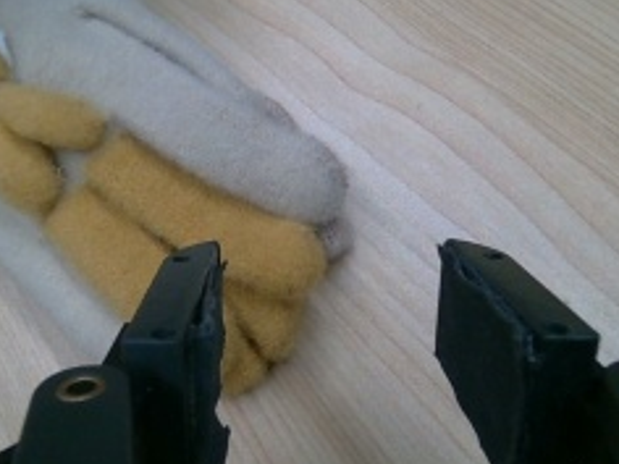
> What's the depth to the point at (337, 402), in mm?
Somewhere near 149 millimeters.
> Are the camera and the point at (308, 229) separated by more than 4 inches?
Yes.
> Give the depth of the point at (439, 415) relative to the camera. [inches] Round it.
It's about 6 inches away.
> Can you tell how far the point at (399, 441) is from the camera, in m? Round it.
It's about 0.14 meters away.
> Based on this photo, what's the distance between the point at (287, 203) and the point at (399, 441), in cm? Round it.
7 centimeters
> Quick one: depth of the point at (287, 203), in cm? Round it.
Close to 14 centimeters.
